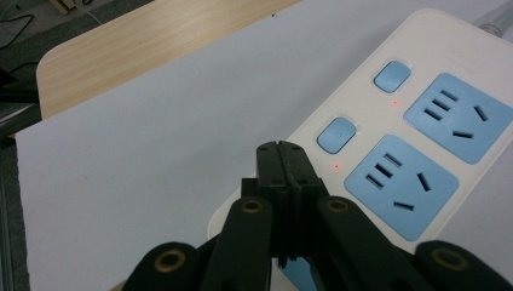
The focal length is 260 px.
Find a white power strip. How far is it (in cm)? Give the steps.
Pixel: (404, 137)
Edge pixels: (364, 63), (479, 178)
Size in pixels = sqrt((479 - 364)^2 + (178 - 63)^2) = 163 px
Real size ≈ 7.1 cm
Distance from the camera = focal length * real size / size in pixels = 260 * 7.1 / 163 = 11.3 cm
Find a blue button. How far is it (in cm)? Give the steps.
Pixel: (396, 72)
Edge pixels: (384, 68), (400, 84)
Size in pixels = sqrt((400 - 384)^2 + (84 - 68)^2) = 23 px
Real size ≈ 1.1 cm
Distance from the camera = focal length * real size / size in pixels = 260 * 1.1 / 23 = 12.4 cm
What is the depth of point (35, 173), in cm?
16.8
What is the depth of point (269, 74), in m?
0.172
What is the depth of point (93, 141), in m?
0.172
